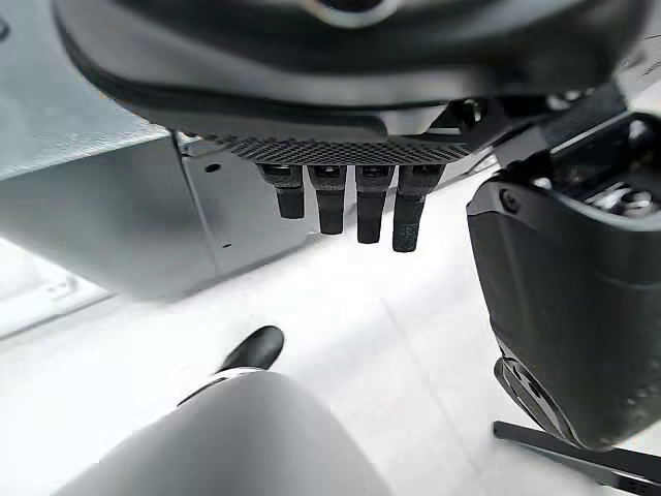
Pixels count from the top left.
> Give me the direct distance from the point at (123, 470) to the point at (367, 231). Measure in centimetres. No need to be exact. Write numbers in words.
Fifteen centimetres
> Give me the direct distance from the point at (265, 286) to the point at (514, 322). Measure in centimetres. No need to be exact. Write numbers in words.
Fifty-five centimetres
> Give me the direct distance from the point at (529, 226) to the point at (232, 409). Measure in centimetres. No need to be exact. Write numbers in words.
Eighteen centimetres
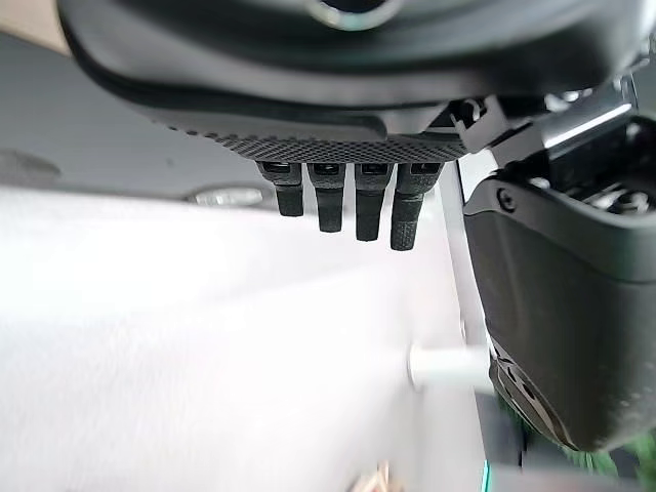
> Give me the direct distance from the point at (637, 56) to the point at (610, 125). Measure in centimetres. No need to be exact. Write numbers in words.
One centimetre
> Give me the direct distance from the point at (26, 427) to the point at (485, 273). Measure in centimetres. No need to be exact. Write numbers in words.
Sixty-four centimetres
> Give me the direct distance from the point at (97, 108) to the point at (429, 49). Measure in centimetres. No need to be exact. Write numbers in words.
Thirty-nine centimetres
